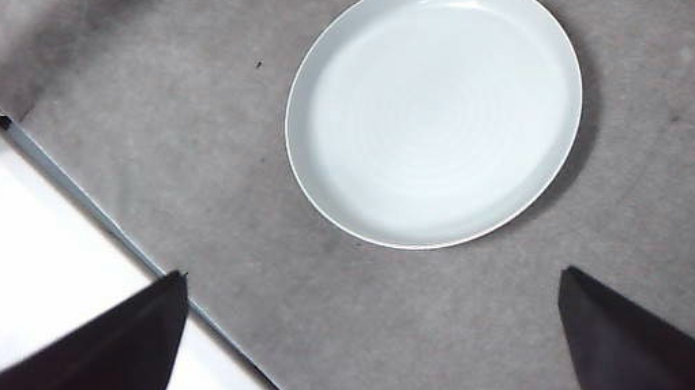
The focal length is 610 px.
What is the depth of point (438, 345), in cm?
33.8
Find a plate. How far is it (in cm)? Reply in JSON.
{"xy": [434, 105], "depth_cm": 39.0}
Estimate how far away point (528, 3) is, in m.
0.382
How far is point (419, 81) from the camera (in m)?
0.400
